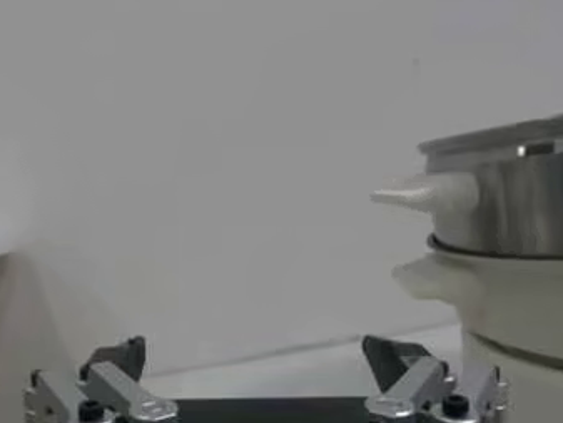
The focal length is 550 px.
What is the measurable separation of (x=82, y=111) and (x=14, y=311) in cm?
27.6

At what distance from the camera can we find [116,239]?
26.96 inches

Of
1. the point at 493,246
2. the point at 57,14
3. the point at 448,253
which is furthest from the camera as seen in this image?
the point at 57,14

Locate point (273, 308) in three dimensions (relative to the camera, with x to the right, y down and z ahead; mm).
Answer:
(-13, 123, 700)

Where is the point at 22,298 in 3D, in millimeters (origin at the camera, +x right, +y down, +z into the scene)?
(-339, 113, 685)

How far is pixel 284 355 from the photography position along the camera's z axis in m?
0.692

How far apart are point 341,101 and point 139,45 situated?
25.7cm

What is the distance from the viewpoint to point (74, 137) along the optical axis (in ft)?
2.209

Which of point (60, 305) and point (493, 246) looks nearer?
point (493, 246)

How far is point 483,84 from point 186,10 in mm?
370

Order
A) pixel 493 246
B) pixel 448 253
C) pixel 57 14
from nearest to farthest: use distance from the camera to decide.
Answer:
1. pixel 493 246
2. pixel 448 253
3. pixel 57 14

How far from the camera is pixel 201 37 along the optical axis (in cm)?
67.2

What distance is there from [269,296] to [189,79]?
11.34 inches

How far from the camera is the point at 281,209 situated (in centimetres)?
69.1

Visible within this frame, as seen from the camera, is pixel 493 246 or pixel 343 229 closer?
pixel 493 246

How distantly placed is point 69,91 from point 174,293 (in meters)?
0.287

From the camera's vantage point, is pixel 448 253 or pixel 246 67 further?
pixel 246 67

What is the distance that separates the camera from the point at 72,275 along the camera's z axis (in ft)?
2.249

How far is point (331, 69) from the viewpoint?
26.84 inches

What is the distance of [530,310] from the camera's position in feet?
1.001

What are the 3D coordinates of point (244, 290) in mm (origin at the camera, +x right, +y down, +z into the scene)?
(-49, 99, 696)

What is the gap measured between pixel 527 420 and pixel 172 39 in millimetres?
552

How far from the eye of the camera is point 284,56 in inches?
26.69
